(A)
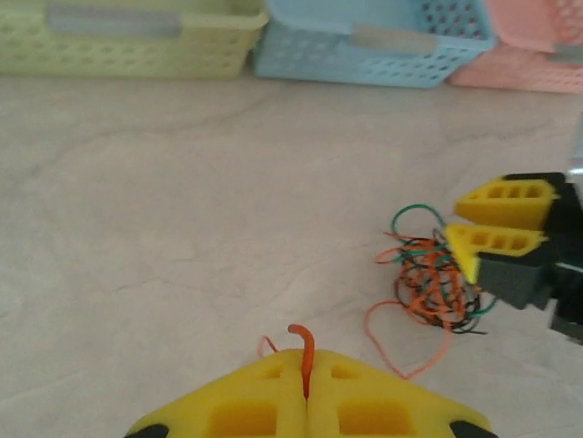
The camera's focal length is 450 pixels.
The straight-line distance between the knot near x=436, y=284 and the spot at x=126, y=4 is 34.8 centimetres.
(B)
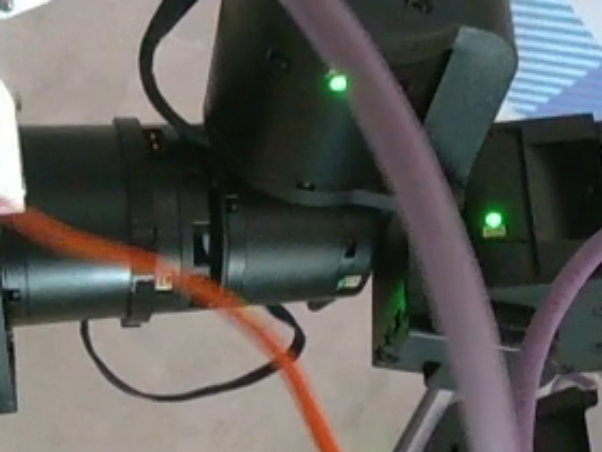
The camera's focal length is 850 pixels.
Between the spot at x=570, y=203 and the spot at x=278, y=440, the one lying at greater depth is the spot at x=278, y=440.
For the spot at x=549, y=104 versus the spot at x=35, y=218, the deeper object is the spot at x=549, y=104.
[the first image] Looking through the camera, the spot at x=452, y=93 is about 46.0 centimetres away.
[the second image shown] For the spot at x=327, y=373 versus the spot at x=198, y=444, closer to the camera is the spot at x=198, y=444.
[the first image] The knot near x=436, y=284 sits 35.1 centimetres from the camera.
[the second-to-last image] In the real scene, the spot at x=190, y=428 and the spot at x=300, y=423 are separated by 1.5 centimetres, point to point.
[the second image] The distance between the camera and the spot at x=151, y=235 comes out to 22.9 centimetres.
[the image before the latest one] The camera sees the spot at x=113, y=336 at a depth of 29.8 centimetres.
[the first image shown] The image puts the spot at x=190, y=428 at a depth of 6.4 centimetres.
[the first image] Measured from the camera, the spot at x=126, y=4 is 37.9 centimetres away.
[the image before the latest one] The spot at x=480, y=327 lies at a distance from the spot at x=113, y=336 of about 28.8 centimetres.
